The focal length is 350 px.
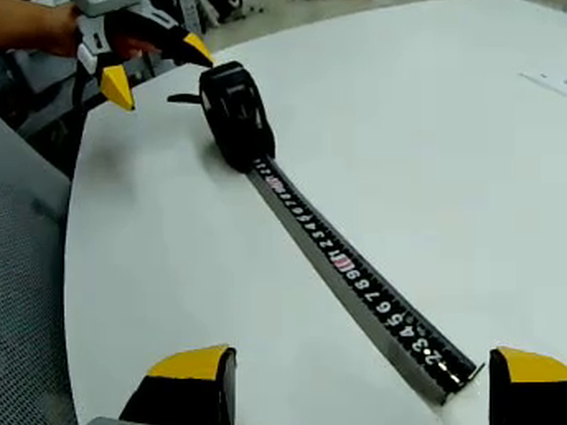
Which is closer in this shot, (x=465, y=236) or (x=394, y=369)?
(x=394, y=369)

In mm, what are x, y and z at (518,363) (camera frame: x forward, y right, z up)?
(79, 66, -48)

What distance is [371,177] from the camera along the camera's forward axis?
0.872ft

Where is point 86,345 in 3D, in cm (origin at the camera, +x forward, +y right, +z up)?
(21.3, -14.7, -9.7)

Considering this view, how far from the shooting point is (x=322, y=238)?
9.01 inches

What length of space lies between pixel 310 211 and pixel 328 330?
0.092 meters

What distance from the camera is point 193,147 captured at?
37.8cm

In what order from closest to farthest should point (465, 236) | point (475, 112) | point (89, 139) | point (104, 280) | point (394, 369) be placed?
point (394, 369) < point (465, 236) < point (104, 280) < point (475, 112) < point (89, 139)

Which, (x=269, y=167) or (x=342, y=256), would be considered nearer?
(x=342, y=256)

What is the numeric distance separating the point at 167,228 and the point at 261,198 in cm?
8.3

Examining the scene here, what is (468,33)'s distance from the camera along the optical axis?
457mm

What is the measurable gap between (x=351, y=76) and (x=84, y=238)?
357mm

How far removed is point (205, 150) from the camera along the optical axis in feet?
1.205

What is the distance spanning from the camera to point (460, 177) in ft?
0.798

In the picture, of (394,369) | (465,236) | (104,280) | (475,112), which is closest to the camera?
(394,369)

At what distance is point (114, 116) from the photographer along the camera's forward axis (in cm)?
52.6

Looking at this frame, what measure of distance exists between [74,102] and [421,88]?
1143 mm

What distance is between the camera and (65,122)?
1.020 metres

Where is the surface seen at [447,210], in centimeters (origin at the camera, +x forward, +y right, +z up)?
(22.6, 11.4, 0.0)

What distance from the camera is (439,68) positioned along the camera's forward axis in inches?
14.93

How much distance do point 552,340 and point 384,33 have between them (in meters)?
0.532

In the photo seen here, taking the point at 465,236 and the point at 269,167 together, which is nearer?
the point at 465,236

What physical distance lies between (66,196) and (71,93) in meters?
0.924
